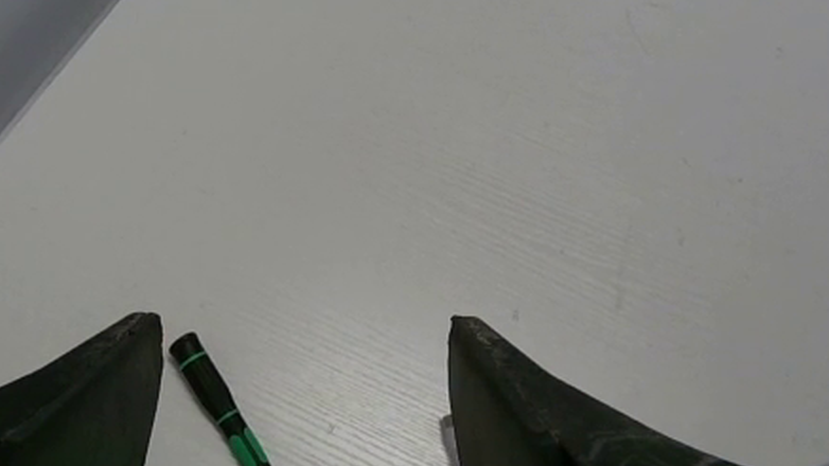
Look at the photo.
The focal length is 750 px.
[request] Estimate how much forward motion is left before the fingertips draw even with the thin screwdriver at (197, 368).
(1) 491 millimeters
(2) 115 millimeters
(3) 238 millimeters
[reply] 2
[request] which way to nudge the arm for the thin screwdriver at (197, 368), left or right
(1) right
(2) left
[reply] 2
